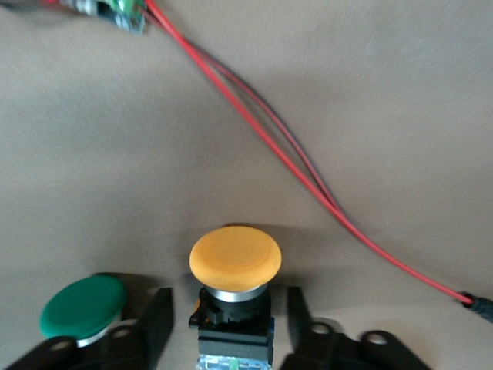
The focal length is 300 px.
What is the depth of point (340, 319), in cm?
15.9
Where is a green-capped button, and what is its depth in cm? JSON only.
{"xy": [85, 307], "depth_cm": 14.5}
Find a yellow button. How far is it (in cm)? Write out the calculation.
Location: (235, 258)
Endpoints: (189, 259), (280, 259)
Size in the image = 280 − 189 = 91 px
Real size ≈ 3.9 cm
Distance from the camera = focal length × real size / size in the image = 300 × 3.9 / 91 = 12.9 cm
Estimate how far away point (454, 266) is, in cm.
14.0
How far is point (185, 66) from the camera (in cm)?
11.9
